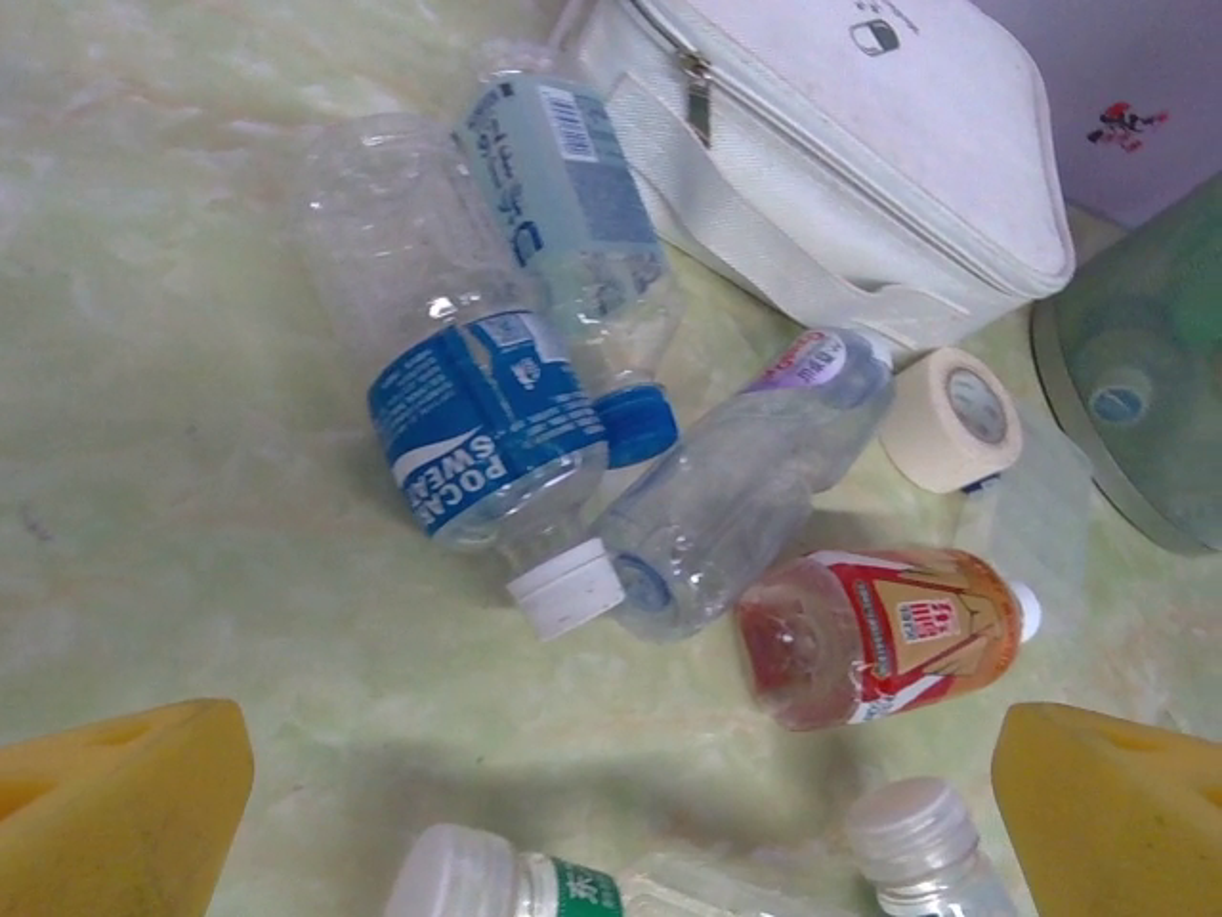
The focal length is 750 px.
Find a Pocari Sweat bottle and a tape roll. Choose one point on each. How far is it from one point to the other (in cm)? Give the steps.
Pocari Sweat bottle: at (489, 428), depth ≈ 20.2 cm
Tape roll: at (951, 428), depth ≈ 35.2 cm
Offset across the image ≈ 19.3 cm
Depth offset = 35.2 − 20.2 = 15.0 cm
Total distance = √(offset across the image² + depth offset²) = √(19.3² + 15.0²) = 24.4 cm
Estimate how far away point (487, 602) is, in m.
0.245
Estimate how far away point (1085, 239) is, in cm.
64.2
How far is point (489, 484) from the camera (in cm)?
20.3
